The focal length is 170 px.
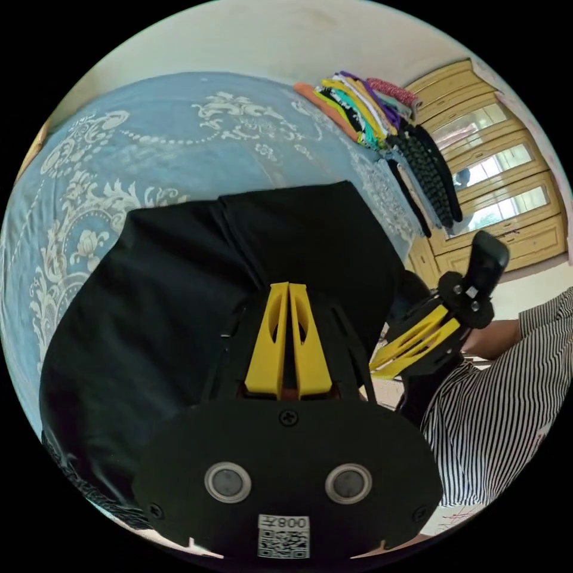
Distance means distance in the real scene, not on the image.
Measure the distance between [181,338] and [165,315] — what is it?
0.109ft

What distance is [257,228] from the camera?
0.237 meters

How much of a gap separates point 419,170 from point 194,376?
1.062m

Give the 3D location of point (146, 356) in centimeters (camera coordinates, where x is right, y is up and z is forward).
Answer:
(-16.4, -7.3, 14.0)

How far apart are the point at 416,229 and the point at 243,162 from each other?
0.899m

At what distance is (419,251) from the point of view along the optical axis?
1716 millimetres

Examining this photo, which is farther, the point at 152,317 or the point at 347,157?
the point at 347,157

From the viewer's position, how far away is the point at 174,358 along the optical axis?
15.8cm

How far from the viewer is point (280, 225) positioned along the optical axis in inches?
10.26

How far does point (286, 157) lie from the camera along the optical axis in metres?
0.343

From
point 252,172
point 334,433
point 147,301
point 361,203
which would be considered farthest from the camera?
point 361,203

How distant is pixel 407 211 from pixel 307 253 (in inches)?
31.98

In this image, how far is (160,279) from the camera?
0.531 feet

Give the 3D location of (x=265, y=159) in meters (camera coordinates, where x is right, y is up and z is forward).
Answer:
(-0.055, 0.299, 0.309)

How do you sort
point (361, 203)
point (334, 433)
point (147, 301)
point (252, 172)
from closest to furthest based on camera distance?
point (334, 433) → point (147, 301) → point (252, 172) → point (361, 203)

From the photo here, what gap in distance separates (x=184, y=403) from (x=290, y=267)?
0.776 ft

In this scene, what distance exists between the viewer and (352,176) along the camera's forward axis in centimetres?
48.6

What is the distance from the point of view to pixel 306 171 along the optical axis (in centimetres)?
36.5

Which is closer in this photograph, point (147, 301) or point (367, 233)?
point (147, 301)

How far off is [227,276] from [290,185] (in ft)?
0.842

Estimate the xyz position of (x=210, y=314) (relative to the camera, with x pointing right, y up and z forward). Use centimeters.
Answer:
(-9.7, -2.8, 19.0)

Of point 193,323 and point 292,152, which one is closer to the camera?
point 193,323

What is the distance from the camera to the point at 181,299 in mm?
174
